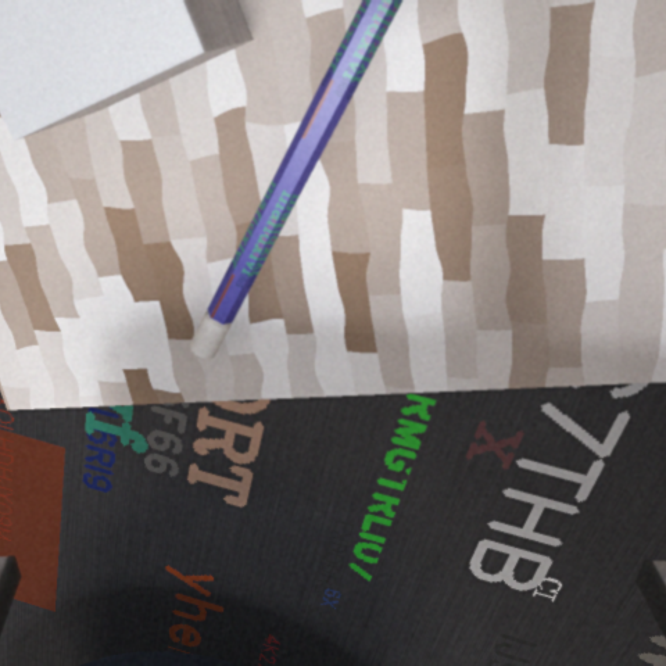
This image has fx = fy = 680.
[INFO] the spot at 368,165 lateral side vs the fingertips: right
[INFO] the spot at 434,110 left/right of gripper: right
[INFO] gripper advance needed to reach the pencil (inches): 2.9
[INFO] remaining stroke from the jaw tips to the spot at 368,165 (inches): 3.1
